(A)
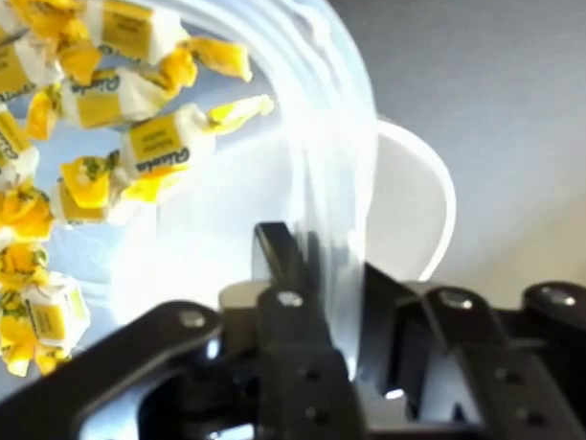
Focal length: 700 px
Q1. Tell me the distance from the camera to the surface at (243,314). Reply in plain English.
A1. The z-distance from the camera to the surface at (243,314) is 5.2 inches.

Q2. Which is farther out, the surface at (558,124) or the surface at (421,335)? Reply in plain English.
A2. Of the pair the surface at (558,124) and the surface at (421,335), the one farther out is the surface at (558,124).

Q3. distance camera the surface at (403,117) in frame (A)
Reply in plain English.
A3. The depth of the surface at (403,117) in frame (A) is 15.5 inches.

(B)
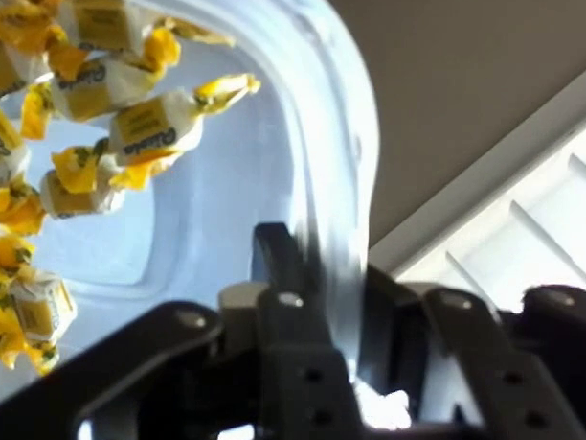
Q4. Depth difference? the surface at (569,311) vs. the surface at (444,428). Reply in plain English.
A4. Measured from the camera, the surface at (569,311) sits behind the surface at (444,428) by 1.2 inches.

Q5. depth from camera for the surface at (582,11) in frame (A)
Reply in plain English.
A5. Along the camera's viewing axis, the surface at (582,11) in frame (A) is 15.3 inches out.

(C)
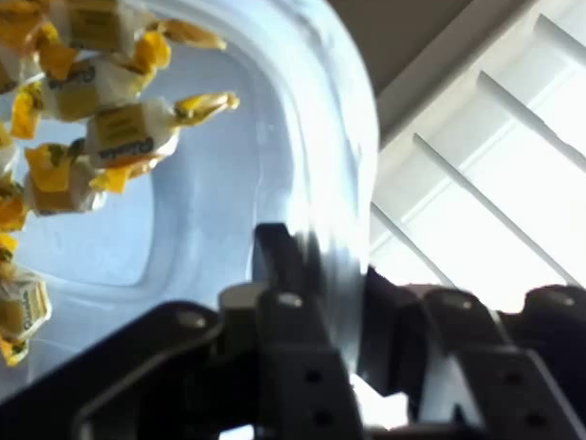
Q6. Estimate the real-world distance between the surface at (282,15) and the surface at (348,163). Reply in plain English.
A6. The surface at (282,15) and the surface at (348,163) are 1.3 inches apart.

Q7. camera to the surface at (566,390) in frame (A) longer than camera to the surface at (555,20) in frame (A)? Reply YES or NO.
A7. NO

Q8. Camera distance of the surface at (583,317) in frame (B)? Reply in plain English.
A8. Measured from the camera, the surface at (583,317) in frame (B) is 5.0 inches away.

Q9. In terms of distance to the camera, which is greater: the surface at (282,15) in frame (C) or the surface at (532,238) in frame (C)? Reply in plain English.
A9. Between the surface at (282,15) in frame (C) and the surface at (532,238) in frame (C), the object deeper in the scene is the surface at (532,238) in frame (C).

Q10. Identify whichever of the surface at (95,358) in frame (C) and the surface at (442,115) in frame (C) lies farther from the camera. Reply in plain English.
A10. Between the surface at (95,358) in frame (C) and the surface at (442,115) in frame (C), the object deeper in the scene is the surface at (442,115) in frame (C).

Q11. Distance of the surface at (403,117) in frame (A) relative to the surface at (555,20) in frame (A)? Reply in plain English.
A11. The distance from the surface at (555,20) in frame (A) to the surface at (403,117) in frame (A) is 3.4 inches.

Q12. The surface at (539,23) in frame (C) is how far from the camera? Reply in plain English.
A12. The depth of the surface at (539,23) in frame (C) is 26.3 inches.

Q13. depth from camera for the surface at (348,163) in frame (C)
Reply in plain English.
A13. Measured from the camera, the surface at (348,163) in frame (C) is 6.0 inches away.

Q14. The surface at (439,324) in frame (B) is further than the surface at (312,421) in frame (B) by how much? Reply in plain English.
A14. Taking the surface at (312,421) in frame (B) as the reference, the surface at (439,324) in frame (B) is farther away by 1.1 inches.

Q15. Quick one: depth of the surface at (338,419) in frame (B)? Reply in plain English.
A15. The distance from the camera to the surface at (338,419) in frame (B) comes out to 3.6 inches.

